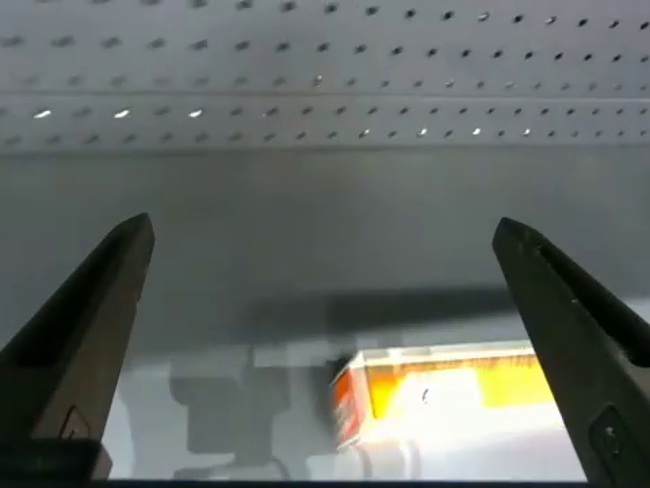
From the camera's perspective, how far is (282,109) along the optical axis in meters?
0.33

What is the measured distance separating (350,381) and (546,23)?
27.3 centimetres

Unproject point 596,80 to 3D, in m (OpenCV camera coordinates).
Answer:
(0.217, -0.131, 0.376)

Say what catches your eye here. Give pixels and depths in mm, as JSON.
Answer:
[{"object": "orange box", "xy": [443, 393], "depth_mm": 216}]

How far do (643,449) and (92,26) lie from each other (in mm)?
304

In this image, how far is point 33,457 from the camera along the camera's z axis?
0.06 meters

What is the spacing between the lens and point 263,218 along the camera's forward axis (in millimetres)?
315

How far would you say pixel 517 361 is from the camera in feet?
0.76

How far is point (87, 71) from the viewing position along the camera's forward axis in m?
0.27

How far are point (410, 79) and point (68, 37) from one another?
227mm

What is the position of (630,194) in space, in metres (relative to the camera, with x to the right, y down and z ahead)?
(0.262, -0.042, 0.405)

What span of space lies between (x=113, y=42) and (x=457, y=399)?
27.7 cm

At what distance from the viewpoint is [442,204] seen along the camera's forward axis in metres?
0.35

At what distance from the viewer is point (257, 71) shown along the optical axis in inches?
11.72

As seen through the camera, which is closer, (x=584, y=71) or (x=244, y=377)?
(x=244, y=377)

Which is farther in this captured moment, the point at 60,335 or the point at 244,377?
the point at 244,377

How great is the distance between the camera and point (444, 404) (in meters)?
0.21

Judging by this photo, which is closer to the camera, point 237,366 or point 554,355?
point 554,355
